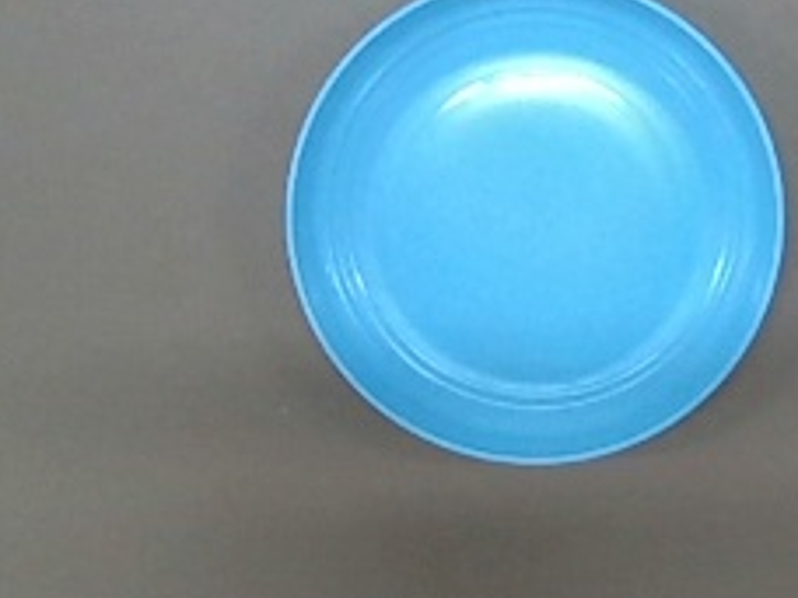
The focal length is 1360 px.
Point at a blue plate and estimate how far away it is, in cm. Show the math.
Location: (540, 222)
Endpoints: (285, 218), (785, 218)
Size in pixels = 785 - 285 = 500 px
Physical size ≈ 19.9 cm
Distance from the camera = focal length × physical size / size in pixels = 1360 × 19.9 / 500 = 54.1 cm
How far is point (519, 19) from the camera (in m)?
0.542
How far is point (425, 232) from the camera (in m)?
0.557
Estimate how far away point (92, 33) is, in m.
0.555
